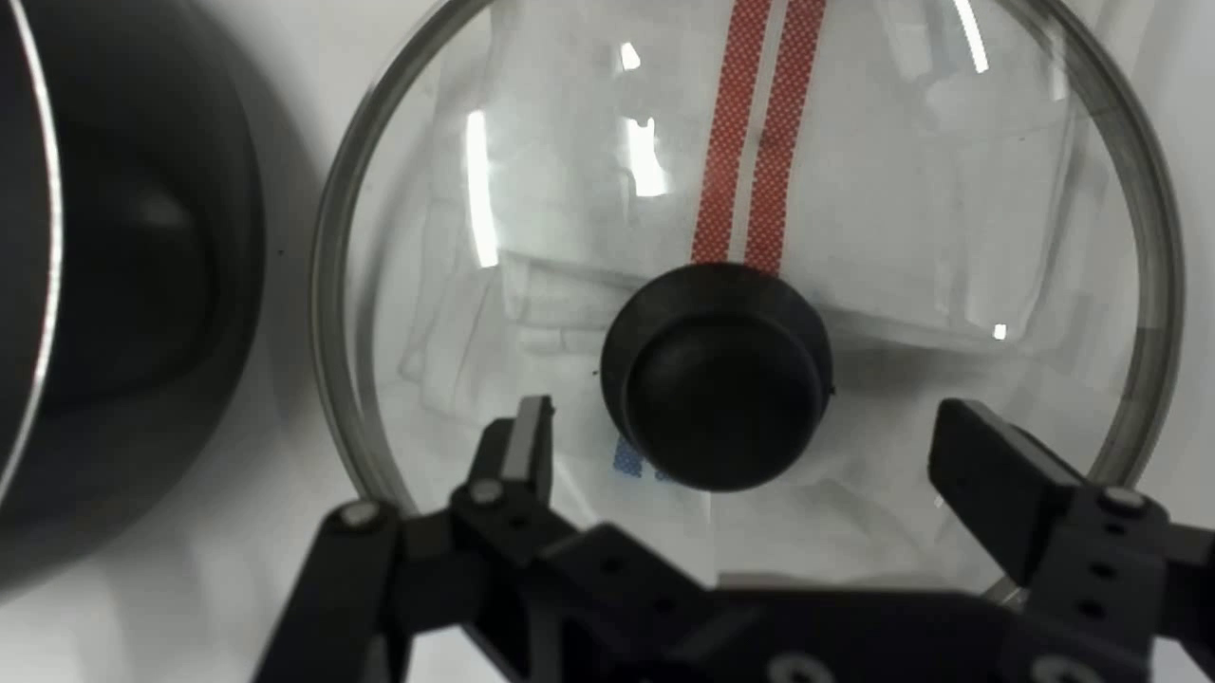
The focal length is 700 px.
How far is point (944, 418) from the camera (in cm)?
15.6
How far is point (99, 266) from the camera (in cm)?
15.3
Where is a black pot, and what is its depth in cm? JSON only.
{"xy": [141, 313], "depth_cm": 16.9}
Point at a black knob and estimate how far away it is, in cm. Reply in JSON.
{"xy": [726, 409], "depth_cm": 18.4}
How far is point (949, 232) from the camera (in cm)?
21.0
